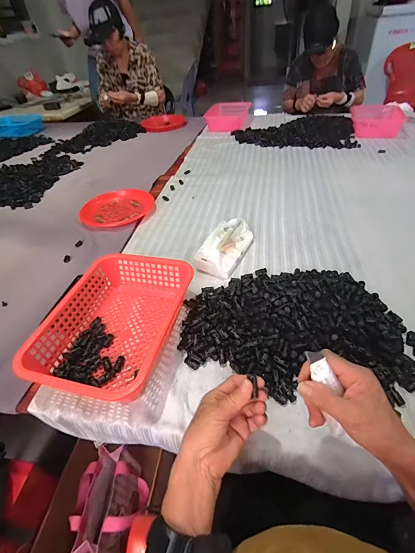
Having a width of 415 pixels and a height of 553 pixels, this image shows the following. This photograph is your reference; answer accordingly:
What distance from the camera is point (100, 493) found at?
72.3cm

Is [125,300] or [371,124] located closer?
[125,300]

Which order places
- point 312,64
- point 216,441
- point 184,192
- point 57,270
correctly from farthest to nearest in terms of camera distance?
1. point 312,64
2. point 184,192
3. point 57,270
4. point 216,441

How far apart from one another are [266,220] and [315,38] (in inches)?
46.17

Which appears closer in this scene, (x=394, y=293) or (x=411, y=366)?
(x=411, y=366)

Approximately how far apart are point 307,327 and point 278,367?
0.09 metres

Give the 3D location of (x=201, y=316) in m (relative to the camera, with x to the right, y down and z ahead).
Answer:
(-0.011, 0.076, 0.573)

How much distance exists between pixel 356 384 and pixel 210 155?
1114 mm

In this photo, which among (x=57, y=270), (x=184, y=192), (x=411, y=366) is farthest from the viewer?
(x=184, y=192)

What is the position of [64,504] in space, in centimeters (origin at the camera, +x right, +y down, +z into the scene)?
(-33.2, 53.1, 69.8)

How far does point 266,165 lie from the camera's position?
1.10 meters

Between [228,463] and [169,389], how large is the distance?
180mm

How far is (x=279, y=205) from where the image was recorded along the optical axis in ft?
2.88

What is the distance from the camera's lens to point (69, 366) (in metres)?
0.52

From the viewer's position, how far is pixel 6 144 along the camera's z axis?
148.8 cm

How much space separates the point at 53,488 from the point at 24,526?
82 millimetres

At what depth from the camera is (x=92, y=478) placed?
70.9 centimetres

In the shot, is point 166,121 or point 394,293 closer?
point 394,293

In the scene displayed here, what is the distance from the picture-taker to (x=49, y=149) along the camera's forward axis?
1441 millimetres

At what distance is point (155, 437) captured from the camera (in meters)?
0.45

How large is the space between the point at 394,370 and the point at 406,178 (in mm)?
723

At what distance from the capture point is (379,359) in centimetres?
48.4

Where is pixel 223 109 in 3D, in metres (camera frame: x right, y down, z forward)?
(0.080, -0.857, 1.537)
